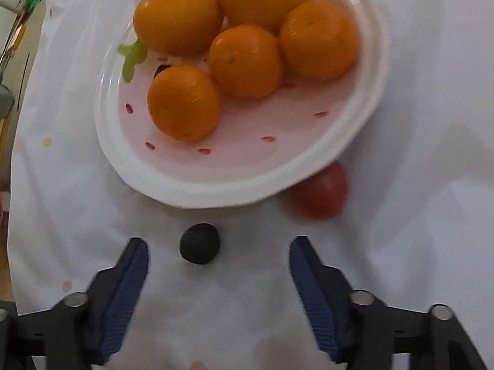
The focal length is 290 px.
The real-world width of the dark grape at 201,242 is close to 2.3 centimeters.
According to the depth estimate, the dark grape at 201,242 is 15.3 centimeters from the camera.
